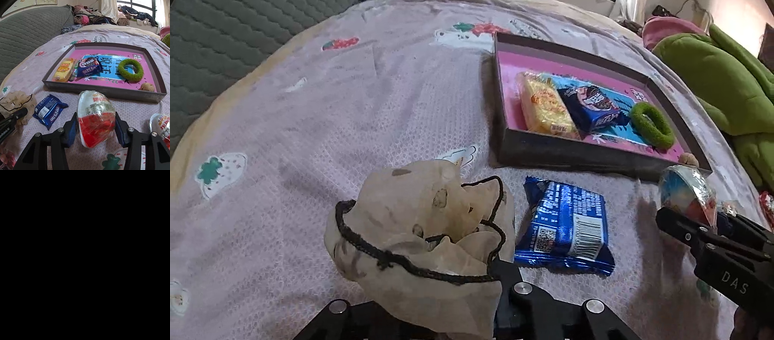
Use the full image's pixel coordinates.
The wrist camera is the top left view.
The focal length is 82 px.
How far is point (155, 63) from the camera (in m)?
0.183
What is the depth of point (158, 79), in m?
0.161
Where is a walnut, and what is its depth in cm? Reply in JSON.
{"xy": [147, 87], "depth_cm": 13.9}
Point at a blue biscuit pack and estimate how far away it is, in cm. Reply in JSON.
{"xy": [89, 66], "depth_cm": 19.1}
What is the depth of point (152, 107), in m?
0.141
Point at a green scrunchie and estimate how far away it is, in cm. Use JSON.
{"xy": [131, 70], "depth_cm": 20.8}
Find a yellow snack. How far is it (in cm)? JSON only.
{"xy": [63, 70], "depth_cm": 19.1}
